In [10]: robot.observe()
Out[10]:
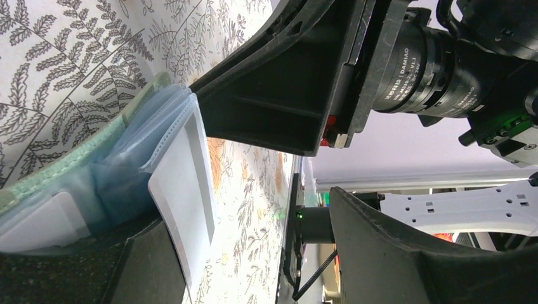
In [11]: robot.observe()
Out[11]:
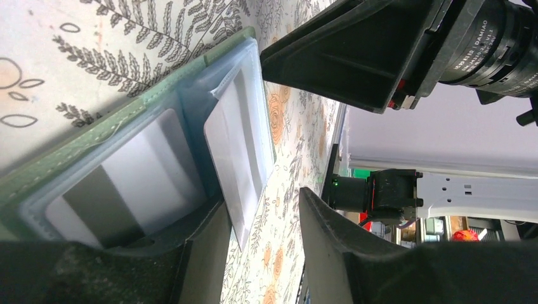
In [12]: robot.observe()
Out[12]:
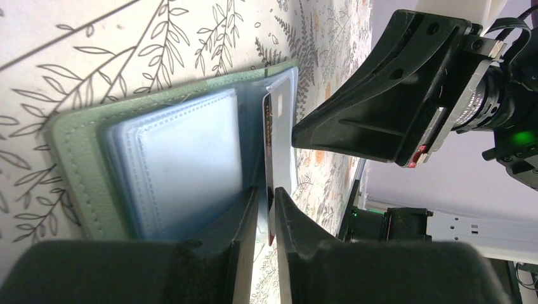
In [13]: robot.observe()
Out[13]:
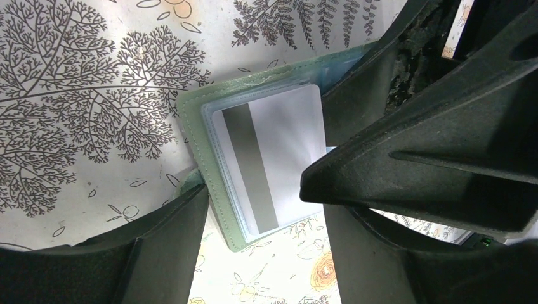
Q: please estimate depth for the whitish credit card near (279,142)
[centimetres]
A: around 14.3 centimetres
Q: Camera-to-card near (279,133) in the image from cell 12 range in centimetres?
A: around 15.9 centimetres
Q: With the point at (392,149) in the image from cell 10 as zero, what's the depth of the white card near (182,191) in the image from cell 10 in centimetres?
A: around -62.2 centimetres
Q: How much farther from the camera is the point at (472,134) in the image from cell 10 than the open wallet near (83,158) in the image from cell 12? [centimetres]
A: 13.5 centimetres
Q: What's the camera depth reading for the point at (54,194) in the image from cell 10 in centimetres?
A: around 7.8 centimetres
